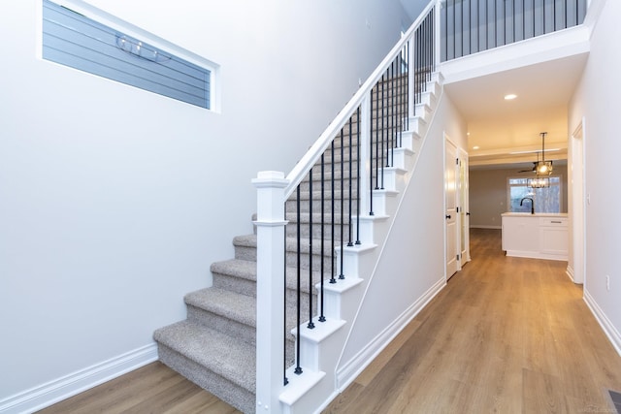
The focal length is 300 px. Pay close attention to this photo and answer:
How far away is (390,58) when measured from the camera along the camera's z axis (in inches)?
95.7

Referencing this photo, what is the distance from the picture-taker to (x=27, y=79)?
1.53 metres

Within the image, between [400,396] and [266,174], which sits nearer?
[266,174]

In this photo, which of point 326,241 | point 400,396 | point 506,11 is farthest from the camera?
point 506,11

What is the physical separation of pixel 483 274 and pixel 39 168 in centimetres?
499

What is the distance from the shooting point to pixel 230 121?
2.56 metres

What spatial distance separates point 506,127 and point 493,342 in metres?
4.68

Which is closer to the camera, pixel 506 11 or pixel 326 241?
pixel 326 241

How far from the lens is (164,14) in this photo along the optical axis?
6.96ft

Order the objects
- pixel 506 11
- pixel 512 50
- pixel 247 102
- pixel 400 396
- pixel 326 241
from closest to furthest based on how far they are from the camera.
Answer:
pixel 400 396 → pixel 326 241 → pixel 247 102 → pixel 512 50 → pixel 506 11

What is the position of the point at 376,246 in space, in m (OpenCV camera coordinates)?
(0.45, 0.27, 2.04)

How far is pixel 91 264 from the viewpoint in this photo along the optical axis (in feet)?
5.74

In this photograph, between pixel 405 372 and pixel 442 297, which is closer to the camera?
pixel 405 372

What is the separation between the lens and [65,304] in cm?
165

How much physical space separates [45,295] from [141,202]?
2.27 feet

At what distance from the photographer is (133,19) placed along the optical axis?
1960 millimetres

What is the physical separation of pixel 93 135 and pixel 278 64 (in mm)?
1917

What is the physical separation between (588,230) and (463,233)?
7.01 ft

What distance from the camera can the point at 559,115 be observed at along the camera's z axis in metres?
4.82

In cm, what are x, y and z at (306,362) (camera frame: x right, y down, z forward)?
(-2, 80, 154)

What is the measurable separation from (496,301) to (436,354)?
5.15 ft

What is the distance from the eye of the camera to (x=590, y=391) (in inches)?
65.8

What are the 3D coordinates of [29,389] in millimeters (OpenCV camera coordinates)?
(-1419, 922, 1521)
